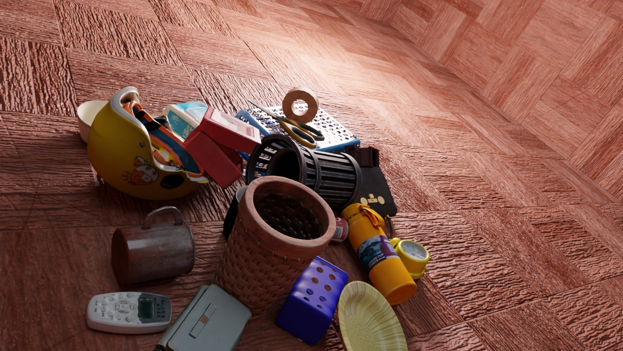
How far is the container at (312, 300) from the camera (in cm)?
77.2
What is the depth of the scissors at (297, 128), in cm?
112.6
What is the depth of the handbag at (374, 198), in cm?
112.8
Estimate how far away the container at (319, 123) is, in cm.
121.7
